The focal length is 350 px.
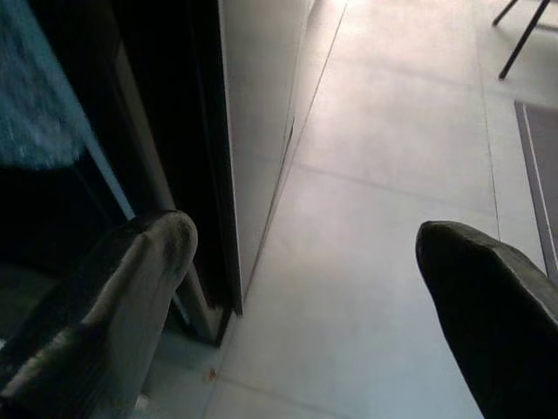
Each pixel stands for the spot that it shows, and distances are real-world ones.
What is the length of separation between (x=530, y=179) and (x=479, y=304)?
123.6cm

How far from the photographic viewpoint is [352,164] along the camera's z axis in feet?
3.49

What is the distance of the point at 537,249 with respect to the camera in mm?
924

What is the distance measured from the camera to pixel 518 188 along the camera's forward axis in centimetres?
104.8

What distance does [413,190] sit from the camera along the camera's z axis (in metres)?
1.02

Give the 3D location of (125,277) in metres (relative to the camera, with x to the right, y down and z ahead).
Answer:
(-0.028, 0.013, 0.065)

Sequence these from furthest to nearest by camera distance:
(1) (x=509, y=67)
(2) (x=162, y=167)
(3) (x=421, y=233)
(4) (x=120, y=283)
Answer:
(1) (x=509, y=67) → (2) (x=162, y=167) → (3) (x=421, y=233) → (4) (x=120, y=283)

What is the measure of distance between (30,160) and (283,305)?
0.66 meters

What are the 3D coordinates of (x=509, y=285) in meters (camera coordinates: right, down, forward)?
(0.044, 0.015, 0.067)

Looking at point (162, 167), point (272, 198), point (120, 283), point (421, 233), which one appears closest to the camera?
point (120, 283)

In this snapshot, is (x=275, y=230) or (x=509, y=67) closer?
(x=275, y=230)

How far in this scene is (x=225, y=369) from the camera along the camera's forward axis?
0.72 metres

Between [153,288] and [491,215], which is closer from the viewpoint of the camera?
[153,288]

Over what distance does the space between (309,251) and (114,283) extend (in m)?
0.84

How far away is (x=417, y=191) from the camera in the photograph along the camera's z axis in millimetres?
1016

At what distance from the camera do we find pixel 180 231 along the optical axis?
95 millimetres

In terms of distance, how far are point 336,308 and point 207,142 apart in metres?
0.63

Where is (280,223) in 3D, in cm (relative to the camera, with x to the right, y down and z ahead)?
(0.6, 4.4, 93.0)

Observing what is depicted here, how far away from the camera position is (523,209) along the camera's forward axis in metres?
1.00

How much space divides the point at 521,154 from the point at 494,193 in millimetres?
223

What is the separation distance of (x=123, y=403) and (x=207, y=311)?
0.53m

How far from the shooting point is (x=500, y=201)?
1.01 meters

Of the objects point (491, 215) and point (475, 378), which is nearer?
point (475, 378)
